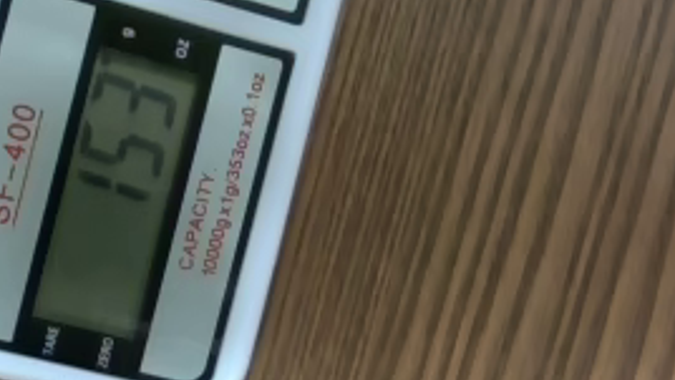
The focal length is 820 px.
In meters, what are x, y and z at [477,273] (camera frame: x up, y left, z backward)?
(-0.018, -0.029, -0.181)

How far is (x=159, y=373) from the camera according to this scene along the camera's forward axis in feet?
0.491

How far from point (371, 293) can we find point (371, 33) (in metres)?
0.054

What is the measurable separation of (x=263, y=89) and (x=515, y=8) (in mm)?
60

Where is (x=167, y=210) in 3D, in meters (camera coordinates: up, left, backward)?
(-0.004, 0.032, -0.152)

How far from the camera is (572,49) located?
0.187 metres

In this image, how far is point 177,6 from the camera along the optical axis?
153mm

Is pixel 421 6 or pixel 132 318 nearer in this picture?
pixel 132 318

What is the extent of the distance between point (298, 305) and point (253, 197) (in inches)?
1.16

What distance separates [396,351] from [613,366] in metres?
0.047

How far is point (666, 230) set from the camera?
19.1 cm

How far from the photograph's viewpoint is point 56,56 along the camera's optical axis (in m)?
0.146

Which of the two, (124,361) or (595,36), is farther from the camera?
(595,36)

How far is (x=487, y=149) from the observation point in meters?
0.183

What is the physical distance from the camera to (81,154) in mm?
147

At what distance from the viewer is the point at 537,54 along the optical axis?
18.6 cm

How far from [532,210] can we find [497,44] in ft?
0.117

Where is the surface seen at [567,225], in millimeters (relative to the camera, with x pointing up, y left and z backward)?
(-8, -47, -186)

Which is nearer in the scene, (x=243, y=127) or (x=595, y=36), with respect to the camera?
(x=243, y=127)

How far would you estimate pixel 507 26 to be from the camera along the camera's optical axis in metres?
0.185

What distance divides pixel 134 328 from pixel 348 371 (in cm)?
4.9
